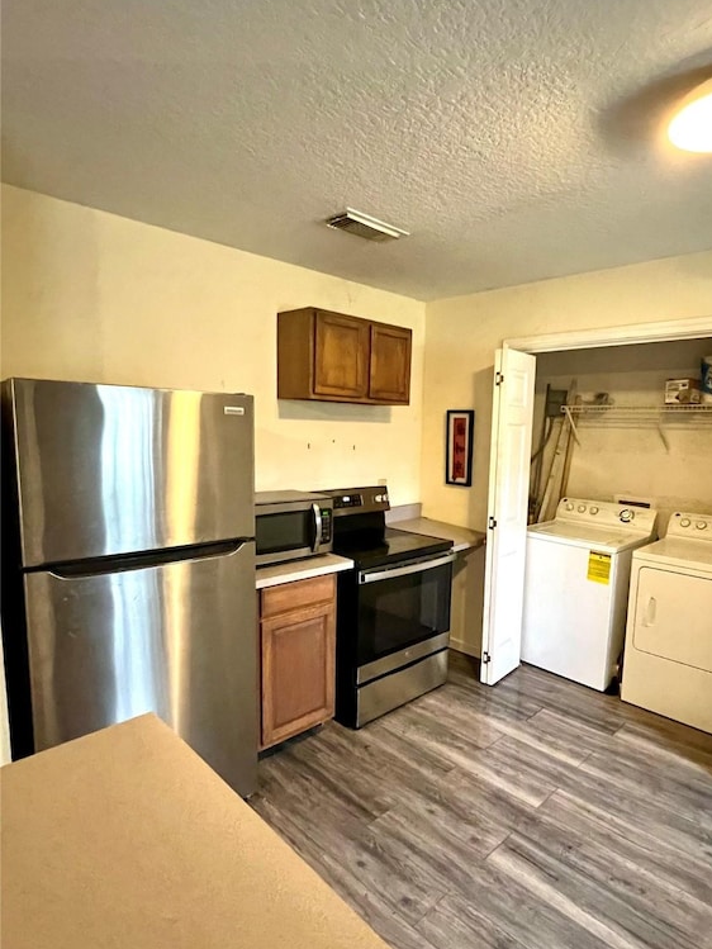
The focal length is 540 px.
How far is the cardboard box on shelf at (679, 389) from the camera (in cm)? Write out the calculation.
Edges: (663, 392), (700, 392)
True span ~ 23.0 cm
Span in pixels = 700 - 663 = 37 px
Depth = focal length * true span / span in pixels = 540 * 23.0 / 37 = 335.7 cm
